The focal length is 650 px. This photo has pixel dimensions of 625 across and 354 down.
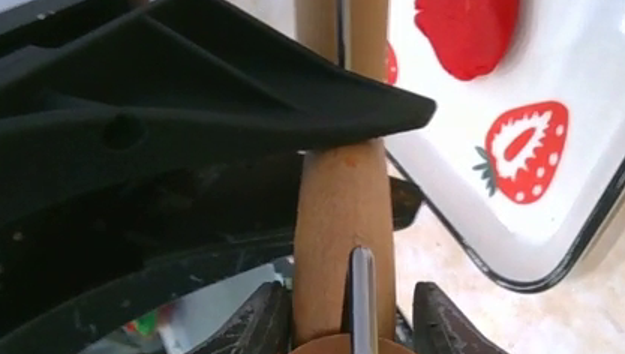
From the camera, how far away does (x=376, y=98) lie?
0.172 m

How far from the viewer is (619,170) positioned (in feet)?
0.803

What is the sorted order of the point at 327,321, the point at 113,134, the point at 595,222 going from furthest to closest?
the point at 595,222 > the point at 113,134 > the point at 327,321

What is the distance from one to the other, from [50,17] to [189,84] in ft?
0.124

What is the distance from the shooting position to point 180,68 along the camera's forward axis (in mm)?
166

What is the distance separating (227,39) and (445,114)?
200 mm

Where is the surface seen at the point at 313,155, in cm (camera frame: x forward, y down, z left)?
(16.8, -0.5, -0.1)

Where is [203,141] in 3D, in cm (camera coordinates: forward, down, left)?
(15.1, -0.8, 2.5)

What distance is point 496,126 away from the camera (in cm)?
32.2

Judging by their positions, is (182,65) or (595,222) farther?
(595,222)

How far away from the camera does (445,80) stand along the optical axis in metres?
0.351

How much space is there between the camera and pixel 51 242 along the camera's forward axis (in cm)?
16.8

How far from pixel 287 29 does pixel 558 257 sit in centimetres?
30.2

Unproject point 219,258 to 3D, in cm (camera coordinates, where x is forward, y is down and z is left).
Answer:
(17.6, 2.2, 2.4)

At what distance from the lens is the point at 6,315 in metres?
0.156

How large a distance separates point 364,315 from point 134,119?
0.072 meters

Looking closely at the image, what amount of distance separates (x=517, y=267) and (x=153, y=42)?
8.87 inches

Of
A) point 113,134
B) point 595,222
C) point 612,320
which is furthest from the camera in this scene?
point 612,320

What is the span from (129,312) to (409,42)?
0.832 ft

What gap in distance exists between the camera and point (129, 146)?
0.144 meters

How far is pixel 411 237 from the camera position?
0.411 metres

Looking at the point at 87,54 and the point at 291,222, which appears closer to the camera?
the point at 87,54

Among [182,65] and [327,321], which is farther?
[182,65]
